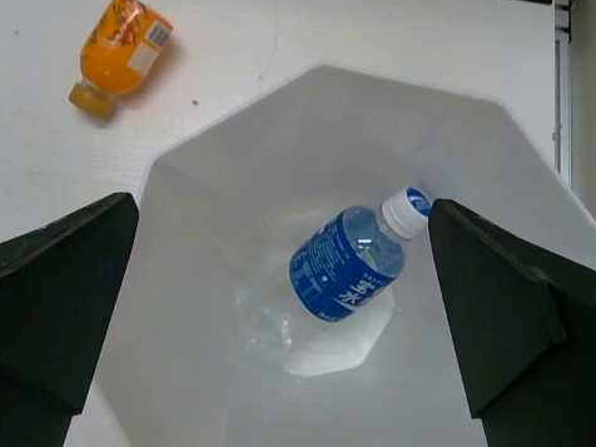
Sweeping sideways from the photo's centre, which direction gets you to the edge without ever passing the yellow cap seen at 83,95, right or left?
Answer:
right
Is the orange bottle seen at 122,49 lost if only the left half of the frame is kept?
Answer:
no
